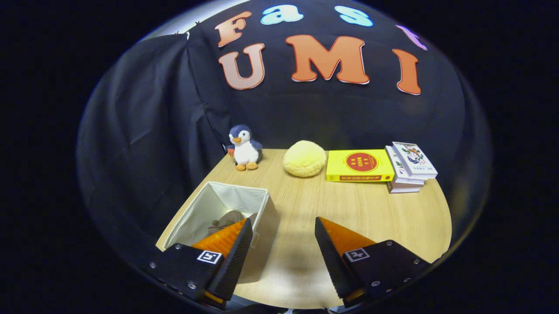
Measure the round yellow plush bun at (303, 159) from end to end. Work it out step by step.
Real size ≈ 15.7 cm
Opposite edges: (288, 148), (320, 171)
Size in the image = sqrt((320 - 288)^2 + (171 - 148)^2) = 39 px
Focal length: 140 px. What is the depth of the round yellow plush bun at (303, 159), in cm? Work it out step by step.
Distance = focal length * real size / size in the image = 140 * 15.7 / 39 = 56.4 cm
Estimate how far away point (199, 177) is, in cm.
90.4
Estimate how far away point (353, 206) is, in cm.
40.9
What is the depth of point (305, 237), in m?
0.35
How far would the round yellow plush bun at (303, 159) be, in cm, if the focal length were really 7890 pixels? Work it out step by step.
Distance = focal length * real size / size in the image = 7890 * 15.7 / 39 = 3176.2 cm
